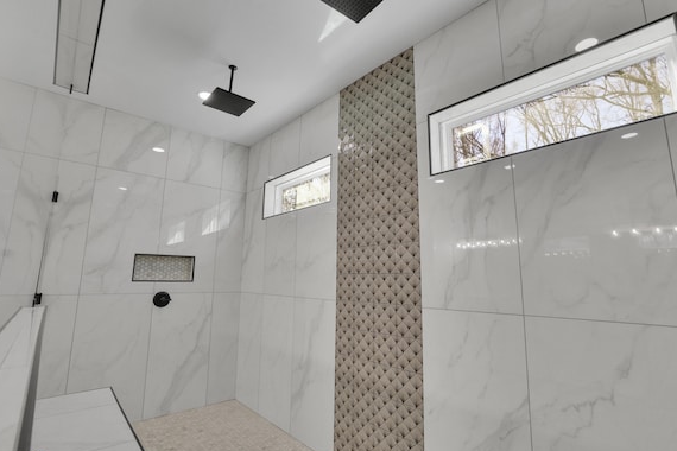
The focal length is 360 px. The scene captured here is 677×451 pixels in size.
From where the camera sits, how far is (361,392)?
7.76 feet

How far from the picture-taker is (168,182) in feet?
11.9

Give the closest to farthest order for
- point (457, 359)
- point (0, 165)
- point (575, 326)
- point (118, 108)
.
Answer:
point (575, 326) < point (457, 359) < point (0, 165) < point (118, 108)

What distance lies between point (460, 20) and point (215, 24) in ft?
4.86

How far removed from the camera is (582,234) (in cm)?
148

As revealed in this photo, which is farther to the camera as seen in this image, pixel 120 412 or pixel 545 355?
pixel 545 355

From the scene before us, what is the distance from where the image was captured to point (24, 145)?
9.50 ft

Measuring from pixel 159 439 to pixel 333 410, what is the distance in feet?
4.75

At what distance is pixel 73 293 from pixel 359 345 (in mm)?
2423

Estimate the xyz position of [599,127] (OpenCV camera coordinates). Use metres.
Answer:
(1.17, -0.44, 1.54)

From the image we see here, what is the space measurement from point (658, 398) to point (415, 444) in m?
1.21

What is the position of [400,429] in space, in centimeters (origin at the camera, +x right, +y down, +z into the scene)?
(37, 120, 209)

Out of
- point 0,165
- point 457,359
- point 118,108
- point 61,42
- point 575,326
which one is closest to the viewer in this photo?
point 575,326

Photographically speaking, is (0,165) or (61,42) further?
(0,165)

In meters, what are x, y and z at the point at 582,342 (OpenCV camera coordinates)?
(1.02, 0.49, 1.44)

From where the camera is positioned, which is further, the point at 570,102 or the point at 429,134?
the point at 429,134

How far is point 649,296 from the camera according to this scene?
130 centimetres

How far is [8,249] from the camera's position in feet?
9.06

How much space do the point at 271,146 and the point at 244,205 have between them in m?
0.79

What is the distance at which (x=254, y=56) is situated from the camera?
98.8 inches

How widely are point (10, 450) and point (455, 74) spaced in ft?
7.47

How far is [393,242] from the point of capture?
2295mm

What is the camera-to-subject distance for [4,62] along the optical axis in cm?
264
